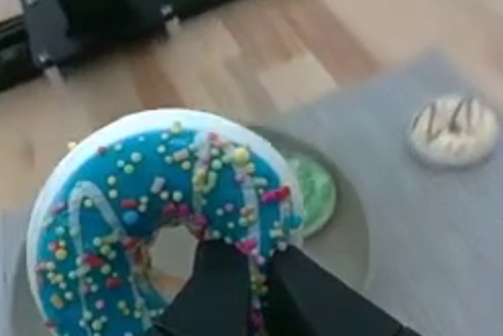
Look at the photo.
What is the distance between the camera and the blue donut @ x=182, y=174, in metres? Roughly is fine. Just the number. 0.11
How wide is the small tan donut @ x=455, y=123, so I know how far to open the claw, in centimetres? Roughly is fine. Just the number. 5
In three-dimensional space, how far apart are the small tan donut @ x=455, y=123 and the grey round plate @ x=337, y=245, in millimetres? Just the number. 105
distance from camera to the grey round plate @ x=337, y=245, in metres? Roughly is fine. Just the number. 0.35
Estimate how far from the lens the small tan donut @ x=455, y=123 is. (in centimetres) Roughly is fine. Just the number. 38
